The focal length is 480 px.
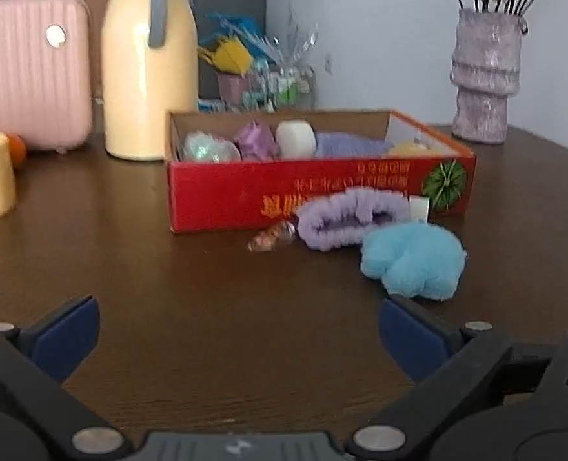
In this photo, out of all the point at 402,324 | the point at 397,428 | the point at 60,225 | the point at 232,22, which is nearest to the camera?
the point at 397,428

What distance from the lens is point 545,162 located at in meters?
0.729

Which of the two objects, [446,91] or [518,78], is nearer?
[518,78]

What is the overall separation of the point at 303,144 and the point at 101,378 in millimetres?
406

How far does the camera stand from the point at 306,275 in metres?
0.393

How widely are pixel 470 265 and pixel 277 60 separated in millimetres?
2219

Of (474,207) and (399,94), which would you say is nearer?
(474,207)

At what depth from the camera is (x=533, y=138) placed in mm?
875

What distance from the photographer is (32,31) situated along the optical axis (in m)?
0.549

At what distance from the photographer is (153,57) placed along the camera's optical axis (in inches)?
22.74

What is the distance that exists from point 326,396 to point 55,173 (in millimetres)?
471

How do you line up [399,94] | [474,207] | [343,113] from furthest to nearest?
[399,94] → [343,113] → [474,207]

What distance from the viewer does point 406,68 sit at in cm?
144.4

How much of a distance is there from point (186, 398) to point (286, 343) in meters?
0.080

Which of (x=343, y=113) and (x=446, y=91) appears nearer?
(x=343, y=113)

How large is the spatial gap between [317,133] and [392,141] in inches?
4.32

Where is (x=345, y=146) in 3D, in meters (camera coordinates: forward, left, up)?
(0.606, -0.079, 0.106)

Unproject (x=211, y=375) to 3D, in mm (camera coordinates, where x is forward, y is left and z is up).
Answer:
(280, 42, -88)

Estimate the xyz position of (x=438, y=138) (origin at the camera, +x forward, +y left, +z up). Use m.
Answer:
(0.562, -0.190, 0.109)

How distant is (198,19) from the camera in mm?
2913

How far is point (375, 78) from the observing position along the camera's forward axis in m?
1.664

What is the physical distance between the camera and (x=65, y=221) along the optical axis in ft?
1.488

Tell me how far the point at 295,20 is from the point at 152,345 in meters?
2.450
